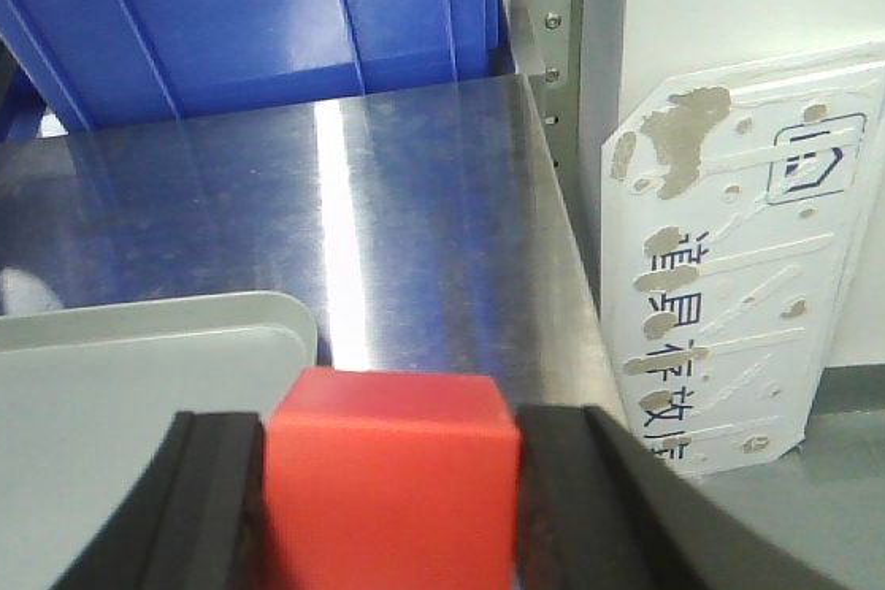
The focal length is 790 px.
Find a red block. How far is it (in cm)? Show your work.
Position in the image: (392, 467)
Endpoints: (268, 511), (512, 519)
Size in pixels = sqrt((512 - 268)**2 + (519 - 511)**2) = 244 px
Physical size ~ 3.1 cm
Depth = focal length * physical size / size in pixels = 790 * 3.1 / 244 = 10.0 cm
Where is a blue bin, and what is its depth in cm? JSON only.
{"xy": [205, 5], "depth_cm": 49.7}
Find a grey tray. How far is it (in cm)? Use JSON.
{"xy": [22, 422], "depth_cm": 36.2}
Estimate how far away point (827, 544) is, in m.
1.043
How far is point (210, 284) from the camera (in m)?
0.412
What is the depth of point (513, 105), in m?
0.489
